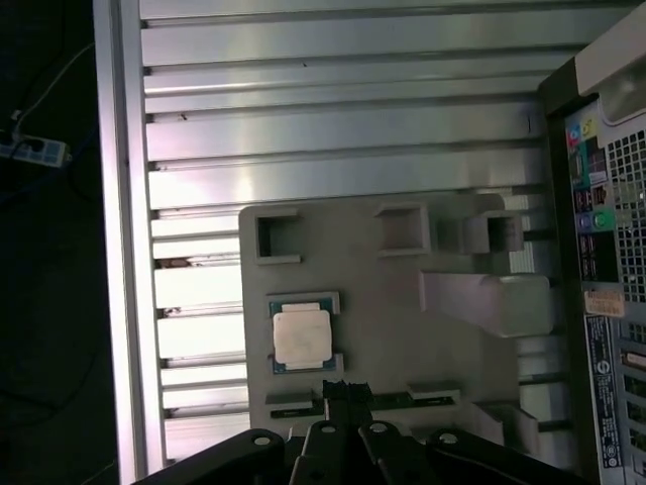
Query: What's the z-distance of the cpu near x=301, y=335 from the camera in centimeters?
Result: Approx. 30.1 centimeters.
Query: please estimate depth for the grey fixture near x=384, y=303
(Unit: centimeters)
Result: Approx. 31.9 centimeters.
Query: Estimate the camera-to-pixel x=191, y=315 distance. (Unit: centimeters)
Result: Approx. 32.0 centimeters.
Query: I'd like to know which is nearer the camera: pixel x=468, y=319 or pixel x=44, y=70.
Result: Pixel x=468, y=319.
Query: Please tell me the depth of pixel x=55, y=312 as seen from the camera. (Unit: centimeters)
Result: Approx. 110.8 centimeters.
